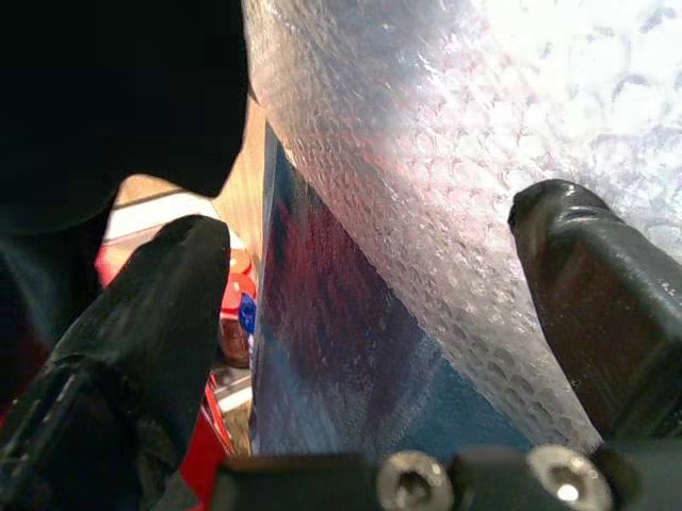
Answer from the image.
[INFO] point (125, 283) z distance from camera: 6.6 centimetres
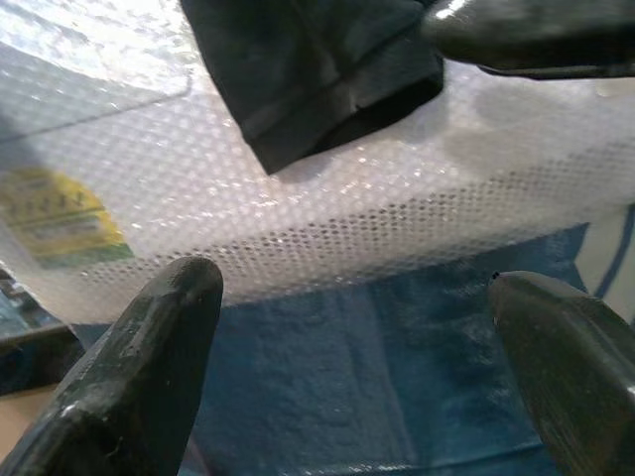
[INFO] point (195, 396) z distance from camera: 8.3 centimetres
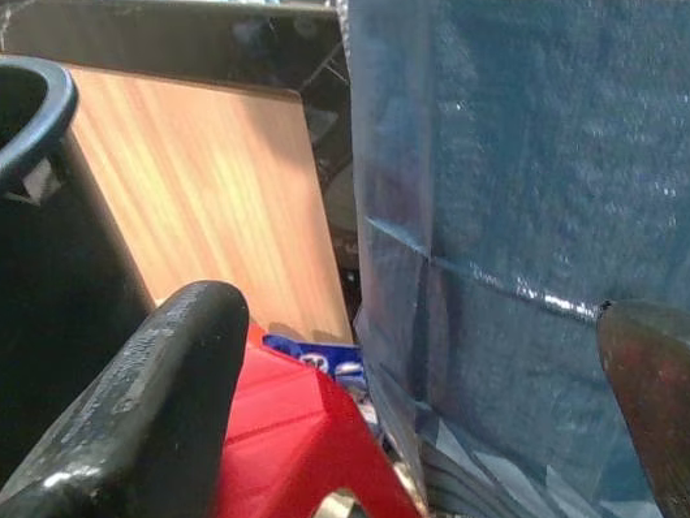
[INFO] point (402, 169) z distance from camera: 37.3 centimetres
